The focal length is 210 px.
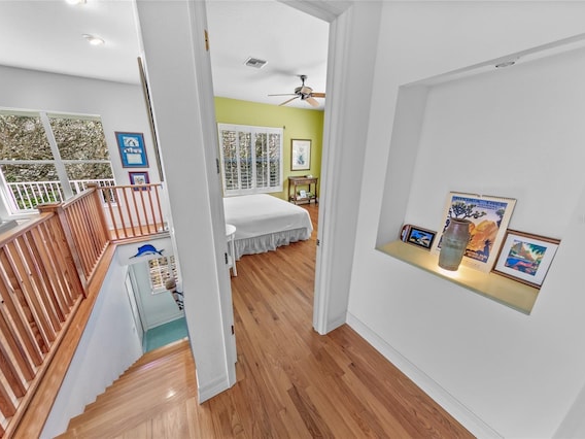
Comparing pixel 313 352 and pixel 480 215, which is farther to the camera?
pixel 313 352

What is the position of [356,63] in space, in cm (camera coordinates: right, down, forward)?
(37, -91, 126)

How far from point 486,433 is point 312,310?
1247 millimetres

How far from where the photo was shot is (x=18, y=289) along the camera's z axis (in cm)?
122

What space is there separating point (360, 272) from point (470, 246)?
696 millimetres

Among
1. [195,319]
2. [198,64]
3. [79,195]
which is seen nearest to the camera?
[198,64]

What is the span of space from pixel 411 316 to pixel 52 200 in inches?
225

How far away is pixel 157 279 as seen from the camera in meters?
4.31

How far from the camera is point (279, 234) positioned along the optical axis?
11.1 feet

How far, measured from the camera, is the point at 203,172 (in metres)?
0.95

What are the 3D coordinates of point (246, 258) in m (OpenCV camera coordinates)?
(-0.69, 0.57, 3.09)

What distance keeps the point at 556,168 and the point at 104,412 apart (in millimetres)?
2758

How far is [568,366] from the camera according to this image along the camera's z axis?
856 mm

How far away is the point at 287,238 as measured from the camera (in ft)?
11.4

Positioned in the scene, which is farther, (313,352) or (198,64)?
(313,352)

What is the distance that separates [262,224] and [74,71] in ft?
11.2

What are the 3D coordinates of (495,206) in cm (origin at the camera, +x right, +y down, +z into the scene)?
(112, -7, 122)

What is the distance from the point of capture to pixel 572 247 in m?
0.81

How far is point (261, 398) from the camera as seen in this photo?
130cm

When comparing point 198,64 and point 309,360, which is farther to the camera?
point 309,360

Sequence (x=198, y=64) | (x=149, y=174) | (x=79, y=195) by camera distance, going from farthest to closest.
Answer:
(x=149, y=174)
(x=79, y=195)
(x=198, y=64)

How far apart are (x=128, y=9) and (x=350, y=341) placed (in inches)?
128

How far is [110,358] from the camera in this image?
79.8 inches
